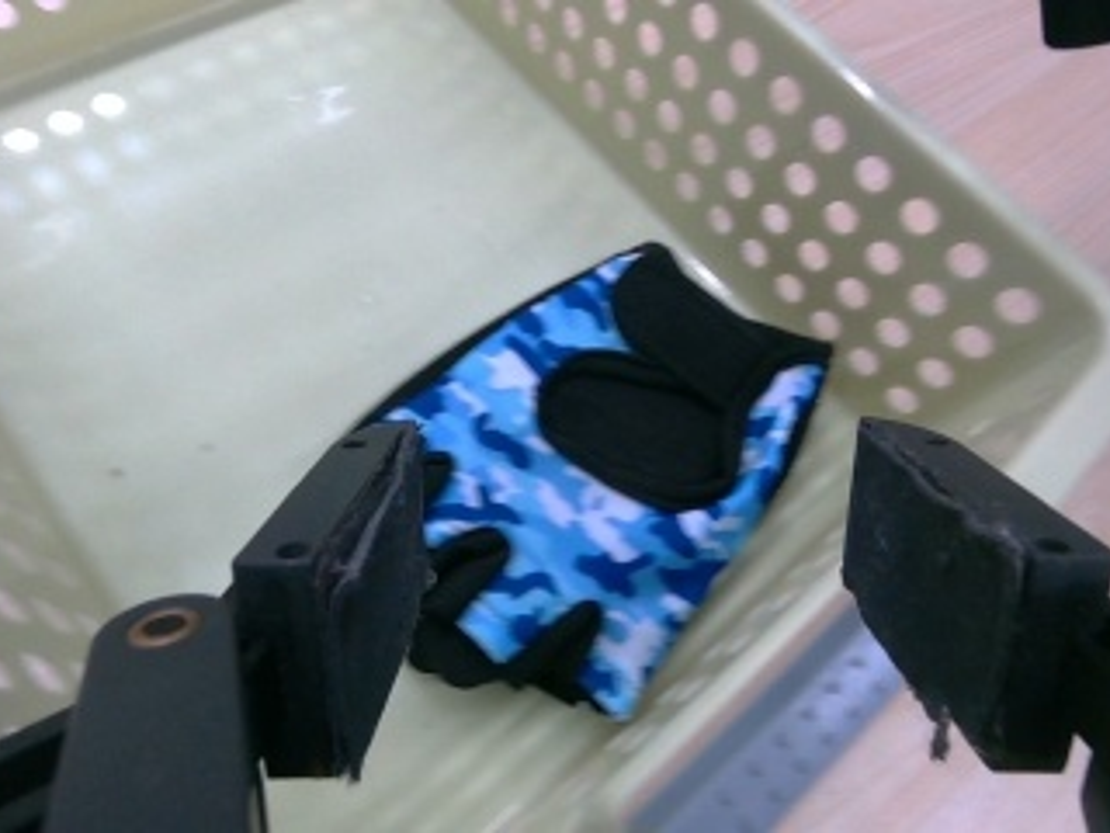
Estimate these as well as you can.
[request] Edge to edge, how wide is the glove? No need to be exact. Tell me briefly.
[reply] roughly 9 cm
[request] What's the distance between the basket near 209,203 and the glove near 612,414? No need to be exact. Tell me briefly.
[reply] 14 cm
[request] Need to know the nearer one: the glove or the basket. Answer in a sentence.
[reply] The glove is nearer the lens.
